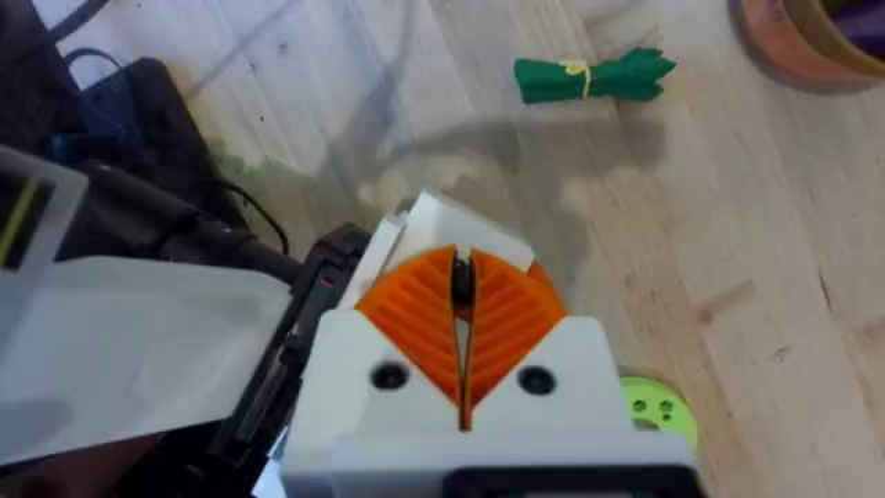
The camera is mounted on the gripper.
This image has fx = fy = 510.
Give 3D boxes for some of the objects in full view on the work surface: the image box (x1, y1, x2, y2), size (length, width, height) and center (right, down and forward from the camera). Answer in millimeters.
- green cloth bundle: [514, 47, 676, 104], [94, 29, 30], [95, -111, 326] mm

